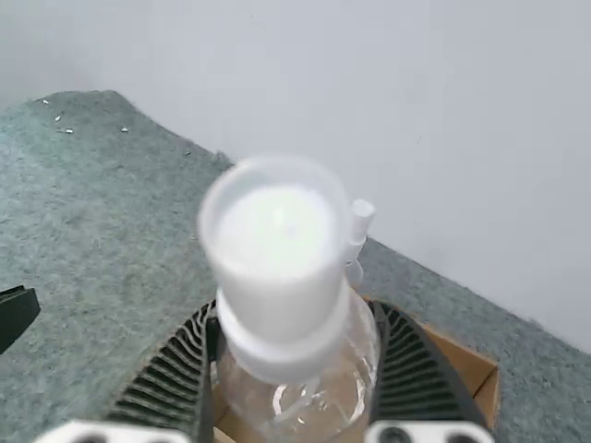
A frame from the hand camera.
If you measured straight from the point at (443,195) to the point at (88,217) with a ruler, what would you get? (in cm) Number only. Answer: 37.9
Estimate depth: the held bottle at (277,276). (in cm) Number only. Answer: 7.4
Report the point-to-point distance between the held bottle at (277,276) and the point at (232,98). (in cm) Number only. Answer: 48.6
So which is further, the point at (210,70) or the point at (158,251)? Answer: point at (210,70)
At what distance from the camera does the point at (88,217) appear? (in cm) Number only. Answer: 45.1
